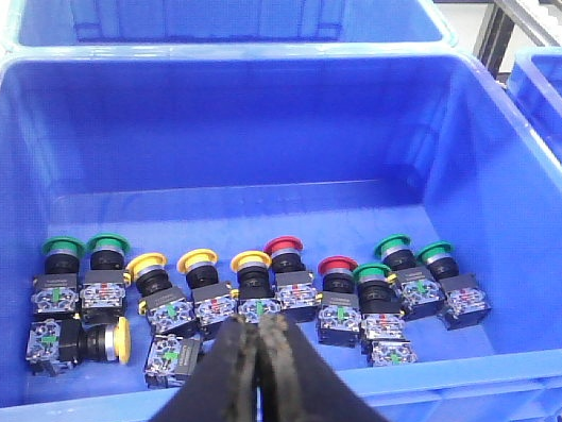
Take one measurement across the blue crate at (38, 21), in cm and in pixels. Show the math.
Real size ≈ 41.6 cm
Edge pixels: (8, 24), (444, 21)
Size in pixels = √((444 − 8)² + (24 − 21)²) = 436 px
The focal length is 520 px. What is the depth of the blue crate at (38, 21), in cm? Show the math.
Depth = focal length × real size / size in pixels = 520 × 41.6 / 436 = 49.6 cm
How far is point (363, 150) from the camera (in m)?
0.562
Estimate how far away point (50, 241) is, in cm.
46.2
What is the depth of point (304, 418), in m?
0.071
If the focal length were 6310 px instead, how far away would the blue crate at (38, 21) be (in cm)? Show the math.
Depth = focal length × real size / size in pixels = 6310 × 41.6 / 436 = 602.1 cm
